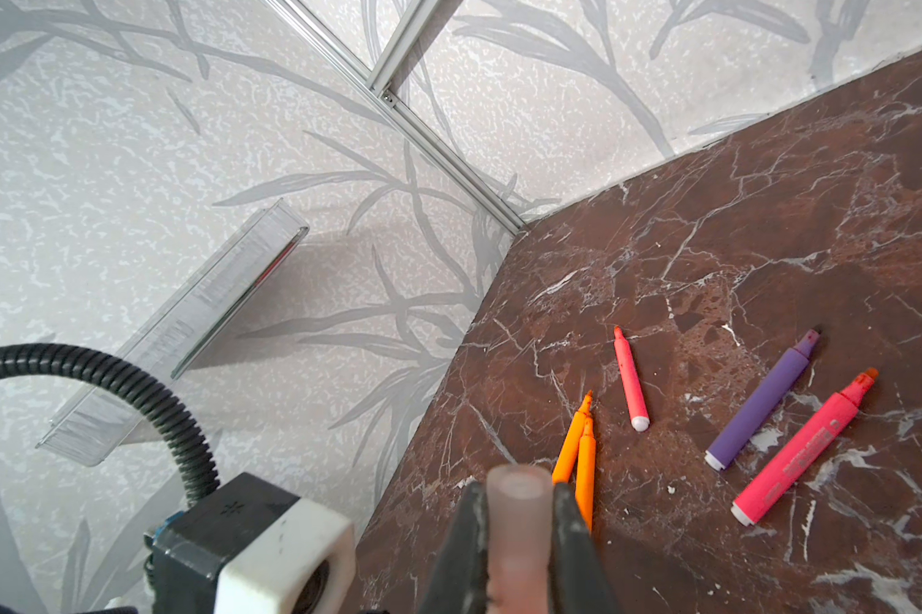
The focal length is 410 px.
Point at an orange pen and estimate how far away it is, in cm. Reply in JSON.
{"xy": [586, 461], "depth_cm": 37.7}
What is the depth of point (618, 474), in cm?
35.9
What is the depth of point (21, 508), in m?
0.486
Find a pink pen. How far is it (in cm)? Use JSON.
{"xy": [803, 449], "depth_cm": 25.9}
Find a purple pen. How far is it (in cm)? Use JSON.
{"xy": [750, 418], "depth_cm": 29.5}
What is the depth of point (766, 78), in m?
0.503
